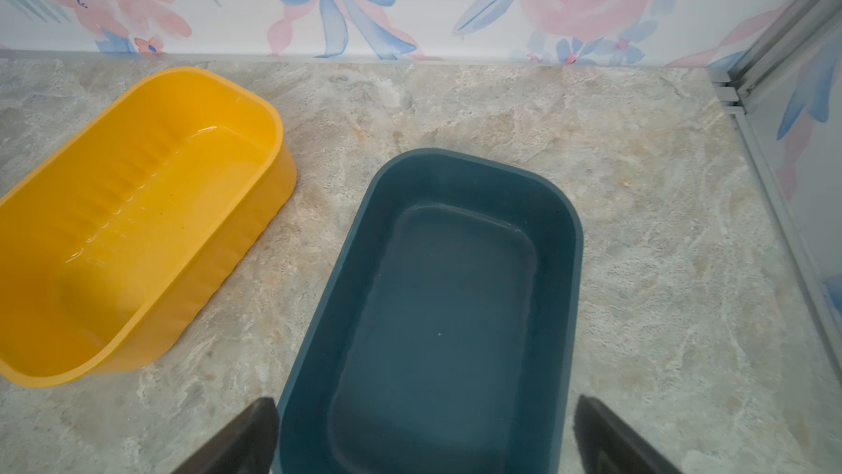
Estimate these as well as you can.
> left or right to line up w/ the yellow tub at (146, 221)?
left
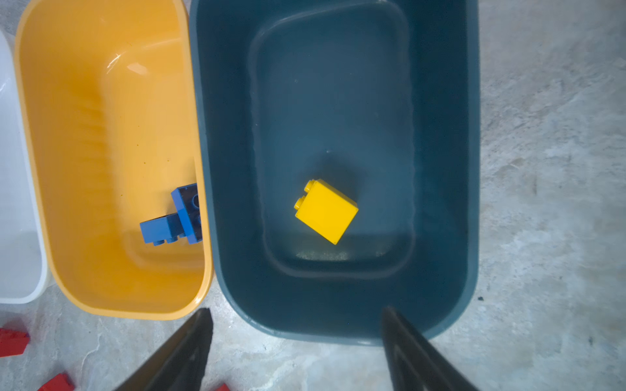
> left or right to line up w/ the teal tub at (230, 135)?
left
